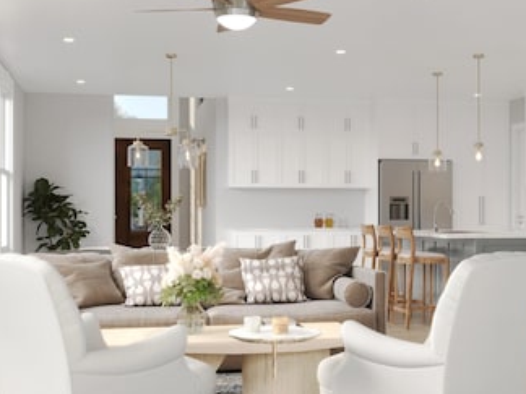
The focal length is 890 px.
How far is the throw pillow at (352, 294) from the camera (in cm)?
633.2
